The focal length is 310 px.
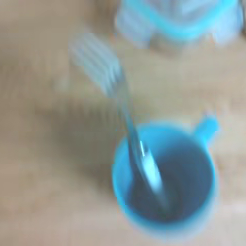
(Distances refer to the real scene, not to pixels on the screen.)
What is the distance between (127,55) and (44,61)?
107 mm

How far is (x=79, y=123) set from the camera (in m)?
0.362

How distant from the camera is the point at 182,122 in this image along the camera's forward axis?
359 millimetres

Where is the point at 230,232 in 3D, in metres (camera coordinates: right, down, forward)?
(0.110, 0.111, 0.315)

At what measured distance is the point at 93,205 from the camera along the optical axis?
329 millimetres

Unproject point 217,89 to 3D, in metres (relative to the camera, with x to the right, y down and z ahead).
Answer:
(0.113, -0.040, 0.371)

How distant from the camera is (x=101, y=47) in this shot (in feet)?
1.306

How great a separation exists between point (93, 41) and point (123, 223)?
229 mm

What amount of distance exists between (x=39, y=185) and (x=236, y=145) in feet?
0.733

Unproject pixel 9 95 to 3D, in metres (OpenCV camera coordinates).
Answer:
(-0.138, -0.033, 0.376)

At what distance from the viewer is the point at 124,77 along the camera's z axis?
38.2cm

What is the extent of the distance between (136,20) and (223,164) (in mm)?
200

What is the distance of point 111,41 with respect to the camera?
0.402m

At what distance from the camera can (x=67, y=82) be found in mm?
381

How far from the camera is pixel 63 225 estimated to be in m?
0.322

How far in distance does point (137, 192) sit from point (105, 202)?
3.5 centimetres

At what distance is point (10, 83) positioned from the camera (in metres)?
0.382

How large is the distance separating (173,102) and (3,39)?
0.775 ft
